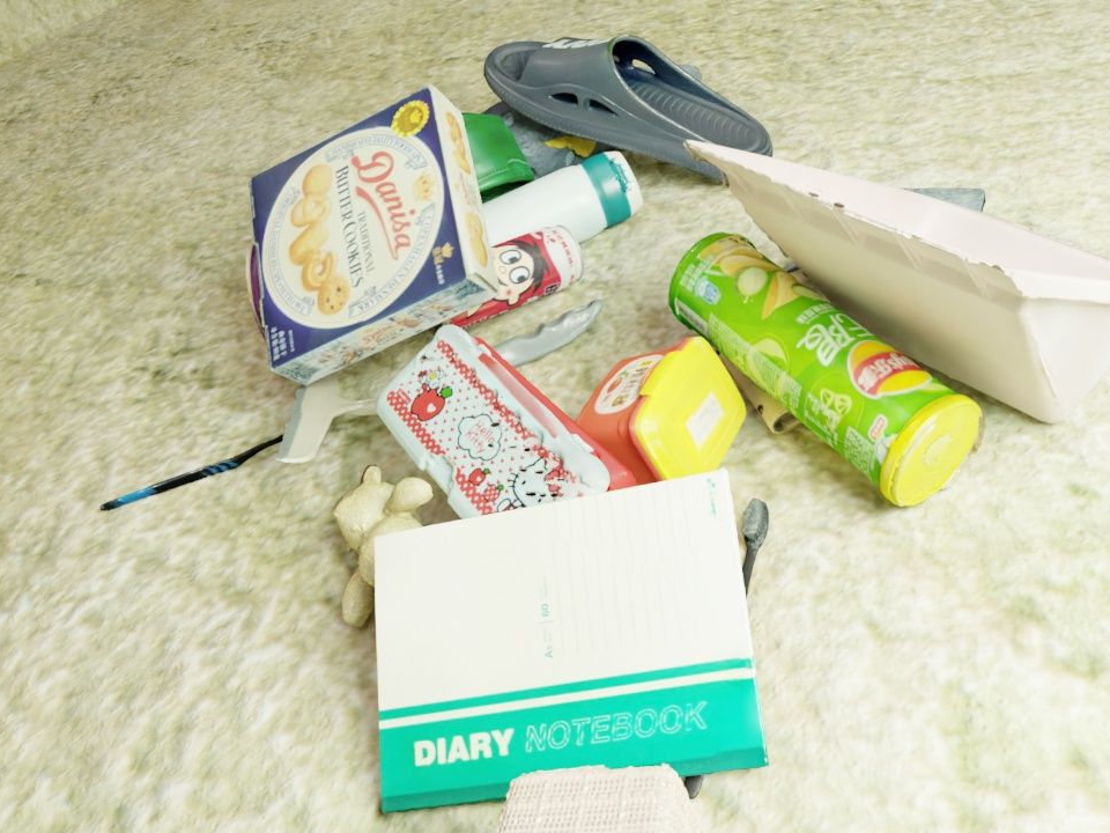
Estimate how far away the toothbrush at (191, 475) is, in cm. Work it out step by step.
Edge pixels: (101, 510), (281, 440)
Actual size across the view ~ 15.2 cm
Size in the image = sqrt((281 - 101)**2 + (510 - 440)**2) = 193 px
Focal length ~ 1060 px
Distance from the camera = focal length * actual size / size in the image = 1060 * 15.2 / 193 = 83.5 cm
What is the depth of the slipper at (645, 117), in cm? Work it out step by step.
Edge pixels: (487, 56), (772, 142)
Actual size across the view ~ 26.0 cm
Size in the image = sqrt((772 - 487)**2 + (142 - 56)**2) = 298 px
Distance from the camera = focal length * actual size / size in the image = 1060 * 26.0 / 298 = 92.5 cm
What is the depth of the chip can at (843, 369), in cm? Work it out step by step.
Edge pixels: (676, 269), (957, 470)
Actual size across the view ~ 21.1 cm
Size in the image = sqrt((957 - 676)**2 + (470 - 269)**2) = 345 px
Distance from the camera = focal length * actual size / size in the image = 1060 * 21.1 / 345 = 64.8 cm
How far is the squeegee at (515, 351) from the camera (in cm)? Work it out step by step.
Edge pixels: (279, 444), (601, 301)
Actual size across the view ~ 27.0 cm
Size in the image = sqrt((601 - 279)**2 + (444 - 301)**2) = 352 px
Distance from the camera = focal length * actual size / size in the image = 1060 * 27.0 / 352 = 81.3 cm
